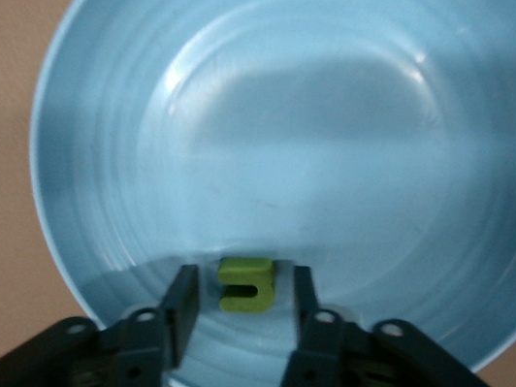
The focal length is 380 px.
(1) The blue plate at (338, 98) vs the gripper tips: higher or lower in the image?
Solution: Higher.
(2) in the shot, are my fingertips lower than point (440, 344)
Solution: No.
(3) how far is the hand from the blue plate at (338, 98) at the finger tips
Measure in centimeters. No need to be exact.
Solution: About 10 centimeters.
